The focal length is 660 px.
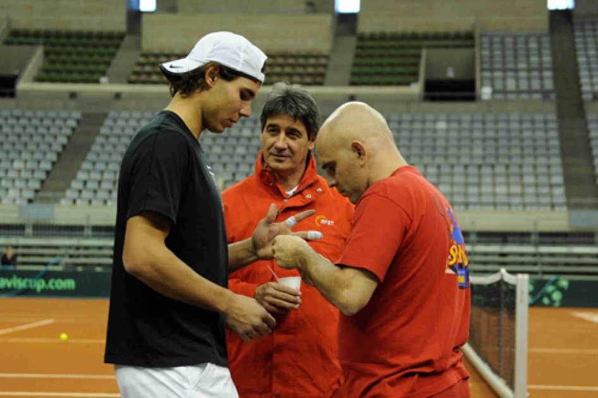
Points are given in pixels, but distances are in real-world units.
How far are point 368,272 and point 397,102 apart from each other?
21.8 metres

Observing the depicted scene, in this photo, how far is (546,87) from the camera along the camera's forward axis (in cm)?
2364

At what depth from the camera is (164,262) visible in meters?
2.11

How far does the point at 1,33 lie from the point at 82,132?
813cm

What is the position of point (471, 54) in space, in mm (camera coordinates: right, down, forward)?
(6818, -5717, 26250)

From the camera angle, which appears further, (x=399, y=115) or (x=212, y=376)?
(x=399, y=115)

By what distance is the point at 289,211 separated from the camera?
329cm

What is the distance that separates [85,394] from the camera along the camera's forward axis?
716 centimetres

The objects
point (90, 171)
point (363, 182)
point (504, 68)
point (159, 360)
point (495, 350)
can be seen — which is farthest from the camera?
point (504, 68)

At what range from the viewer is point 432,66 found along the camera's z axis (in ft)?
86.8

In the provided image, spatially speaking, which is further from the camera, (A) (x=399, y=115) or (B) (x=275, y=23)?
(B) (x=275, y=23)

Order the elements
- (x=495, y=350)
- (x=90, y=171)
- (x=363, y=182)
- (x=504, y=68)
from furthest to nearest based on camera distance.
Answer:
(x=504, y=68) > (x=90, y=171) > (x=495, y=350) > (x=363, y=182)

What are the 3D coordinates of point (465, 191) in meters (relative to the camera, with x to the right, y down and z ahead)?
(4.83, -0.23, 19.22)

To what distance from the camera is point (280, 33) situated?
88.5 ft

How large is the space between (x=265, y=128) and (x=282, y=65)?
23019 mm

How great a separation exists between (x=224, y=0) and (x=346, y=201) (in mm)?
26224

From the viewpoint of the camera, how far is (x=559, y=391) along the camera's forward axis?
25.0 ft

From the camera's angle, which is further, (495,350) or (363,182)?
(495,350)

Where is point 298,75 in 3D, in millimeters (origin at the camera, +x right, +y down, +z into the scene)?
(-12, -4749, 25484)

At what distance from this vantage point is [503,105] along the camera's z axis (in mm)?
22781

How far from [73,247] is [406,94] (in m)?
12.4

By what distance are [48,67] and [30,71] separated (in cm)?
91

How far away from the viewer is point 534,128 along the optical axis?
2159cm
